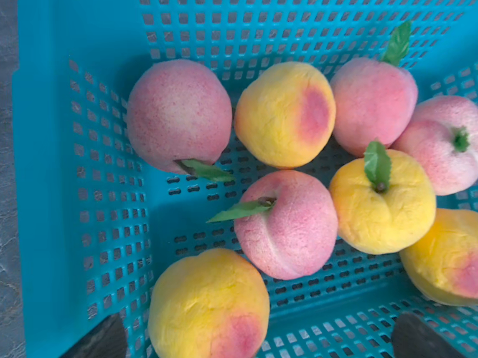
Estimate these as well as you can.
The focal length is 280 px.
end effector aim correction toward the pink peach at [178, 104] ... Left 5 centimetres, up 4 centimetres
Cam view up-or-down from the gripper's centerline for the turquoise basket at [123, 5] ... Up
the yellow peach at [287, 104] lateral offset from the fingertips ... Right 2 centimetres
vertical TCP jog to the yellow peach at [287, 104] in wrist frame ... Up 4 centimetres
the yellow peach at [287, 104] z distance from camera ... 18 centimetres
